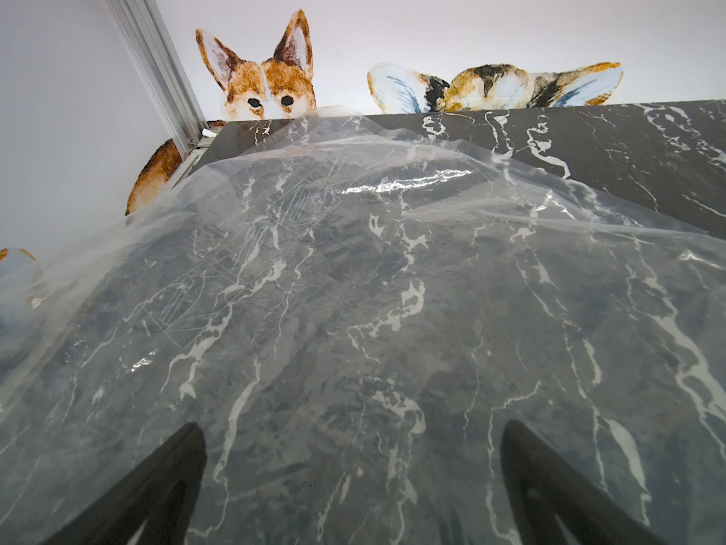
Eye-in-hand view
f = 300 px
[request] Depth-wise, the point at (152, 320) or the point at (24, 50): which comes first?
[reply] the point at (152, 320)
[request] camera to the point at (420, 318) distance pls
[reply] 200 mm
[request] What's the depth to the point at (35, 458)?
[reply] 165 mm
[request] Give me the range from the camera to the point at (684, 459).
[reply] 145 mm
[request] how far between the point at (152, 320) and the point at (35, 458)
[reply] 87 mm
